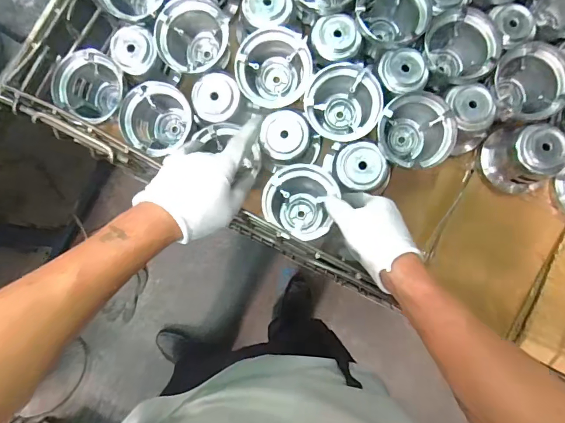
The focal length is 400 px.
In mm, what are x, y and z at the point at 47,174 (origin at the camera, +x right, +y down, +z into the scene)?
(-605, -95, 1018)

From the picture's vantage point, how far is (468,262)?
555 mm

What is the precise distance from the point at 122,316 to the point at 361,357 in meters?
0.77

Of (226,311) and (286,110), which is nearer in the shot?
(286,110)

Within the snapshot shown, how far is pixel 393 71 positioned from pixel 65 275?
41.8cm

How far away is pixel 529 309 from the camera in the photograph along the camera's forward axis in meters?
0.53

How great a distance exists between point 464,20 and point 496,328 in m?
0.41

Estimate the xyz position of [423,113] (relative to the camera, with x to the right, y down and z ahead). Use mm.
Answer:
(190, -132, 532)

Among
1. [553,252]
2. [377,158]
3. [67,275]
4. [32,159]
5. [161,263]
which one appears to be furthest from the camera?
[161,263]

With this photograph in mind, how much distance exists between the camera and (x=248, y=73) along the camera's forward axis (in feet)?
1.76

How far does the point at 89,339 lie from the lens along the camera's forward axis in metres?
1.26

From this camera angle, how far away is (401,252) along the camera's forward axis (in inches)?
15.02

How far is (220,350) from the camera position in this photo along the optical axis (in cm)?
127.1

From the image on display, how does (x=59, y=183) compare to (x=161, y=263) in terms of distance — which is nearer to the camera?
(x=59, y=183)

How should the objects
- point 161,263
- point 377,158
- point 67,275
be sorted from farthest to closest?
1. point 161,263
2. point 377,158
3. point 67,275

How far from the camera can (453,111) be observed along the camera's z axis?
0.49 meters

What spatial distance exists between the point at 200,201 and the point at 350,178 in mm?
204

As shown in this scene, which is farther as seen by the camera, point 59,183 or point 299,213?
point 59,183

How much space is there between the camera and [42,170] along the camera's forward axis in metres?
1.00

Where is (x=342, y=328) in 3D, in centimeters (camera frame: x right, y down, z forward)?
(19.1, 37.0, 124.8)

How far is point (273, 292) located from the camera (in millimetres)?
1275

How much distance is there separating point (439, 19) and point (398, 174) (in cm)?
20.0

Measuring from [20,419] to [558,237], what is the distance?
4.461 feet
